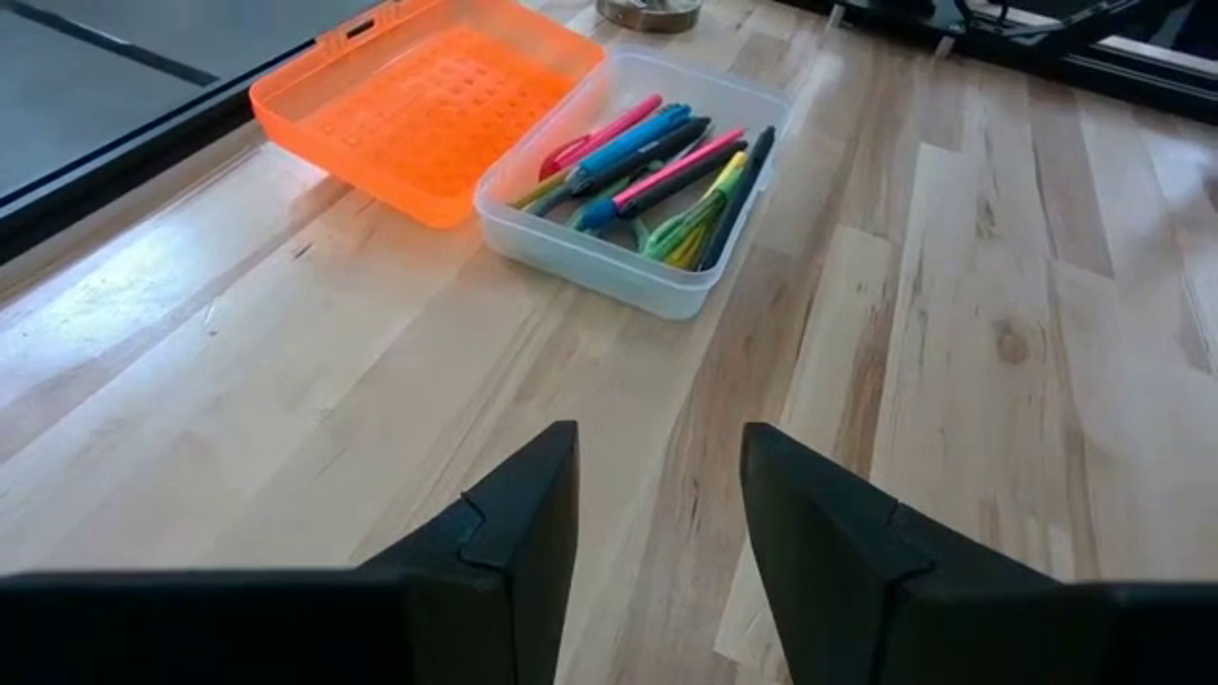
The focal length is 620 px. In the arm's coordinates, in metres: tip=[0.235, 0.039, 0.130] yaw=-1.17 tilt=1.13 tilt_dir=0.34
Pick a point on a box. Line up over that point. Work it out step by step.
Box: at (638, 191)
Where the gripper would land: below the picture
Offset right in the picture ≈ 0.017 m
Offset up in the picture ≈ 0.249 m
Picture right, in the arm's axes = (cos(yaw), sin(yaw)) = (cos(-1.17), sin(-1.17)) = (0.390, -0.921)
Picture up, in the arm's axes = (-sin(yaw), cos(yaw)) = (0.921, 0.390)
Move = offset right * picture right + offset up * picture up = 0.017 * (0.390, -0.921) + 0.249 * (0.921, 0.390) = (0.236, 0.081) m
Goal = tip + move = (0.235, 0.039) + (0.236, 0.081) = (0.471, 0.120) m
Length of the move = sqrt(0.236^2 + 0.081^2) = 0.250 m
Lined up to begin with (within 0.02 m)? 0.250 >= 0.02, so no
